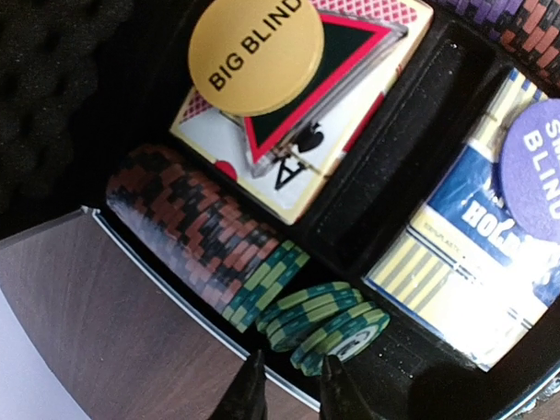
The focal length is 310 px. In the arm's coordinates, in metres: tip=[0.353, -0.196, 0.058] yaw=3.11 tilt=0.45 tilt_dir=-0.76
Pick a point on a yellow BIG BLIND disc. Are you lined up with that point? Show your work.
Yellow BIG BLIND disc: at (257, 41)
Going straight down, the gripper lands at: (299, 357)
Error right in the picture ≈ -0.013 m
Error up in the picture ≈ 0.105 m
Picture right, in the arm's axes = (cos(yaw), sin(yaw)) = (cos(3.11), sin(3.11)) = (-1.000, 0.032)
Picture up, in the arm's axes = (-sin(yaw), cos(yaw)) = (-0.032, -1.000)
Move = error right · picture right + error up · picture up = -0.013 · (-1.000, 0.032) + 0.105 · (-0.032, -1.000) = (0.010, -0.105) m
Target = tip + move = (0.353, -0.196) + (0.010, -0.105) = (0.363, -0.301) m
Length of the move = √(0.010² + (-0.105)²) = 0.105 m
Lined up (within 0.02 m)? 0.105 ≥ 0.02, so no
